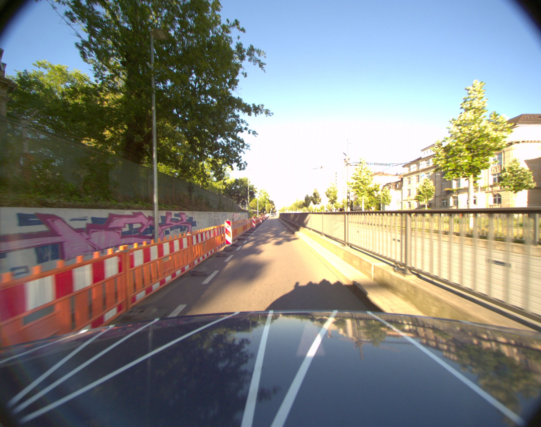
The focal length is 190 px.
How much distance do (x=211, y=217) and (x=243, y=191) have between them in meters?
58.1

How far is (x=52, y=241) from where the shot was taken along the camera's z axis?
4223 millimetres

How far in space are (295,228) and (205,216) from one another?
7.18 m

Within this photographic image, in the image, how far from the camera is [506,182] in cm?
1815

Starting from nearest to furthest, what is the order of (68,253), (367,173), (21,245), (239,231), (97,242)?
(21,245) → (68,253) → (97,242) → (239,231) → (367,173)

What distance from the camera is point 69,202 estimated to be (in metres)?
5.41

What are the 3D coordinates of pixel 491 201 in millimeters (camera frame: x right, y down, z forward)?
(42589, -2739, 36722)

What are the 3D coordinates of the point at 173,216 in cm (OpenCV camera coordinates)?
(-482, 2, 938)

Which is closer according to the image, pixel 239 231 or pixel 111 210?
pixel 111 210

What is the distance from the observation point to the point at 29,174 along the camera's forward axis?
16.9 feet

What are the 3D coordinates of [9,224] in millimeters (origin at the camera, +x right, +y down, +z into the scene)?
(-4876, 156, 3538)

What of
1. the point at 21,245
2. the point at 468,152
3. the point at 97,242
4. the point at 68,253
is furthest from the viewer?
the point at 468,152

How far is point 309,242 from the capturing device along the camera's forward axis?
366 inches

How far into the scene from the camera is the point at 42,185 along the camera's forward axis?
5.40 metres

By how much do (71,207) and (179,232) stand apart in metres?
4.95

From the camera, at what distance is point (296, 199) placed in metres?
68.2

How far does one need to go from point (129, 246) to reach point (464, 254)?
39.8ft

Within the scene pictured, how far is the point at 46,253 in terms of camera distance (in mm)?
4103

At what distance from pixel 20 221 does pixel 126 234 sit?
272cm

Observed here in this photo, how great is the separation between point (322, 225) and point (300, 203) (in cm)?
5043

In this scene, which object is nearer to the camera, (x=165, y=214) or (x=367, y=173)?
(x=165, y=214)

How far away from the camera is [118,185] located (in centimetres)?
813
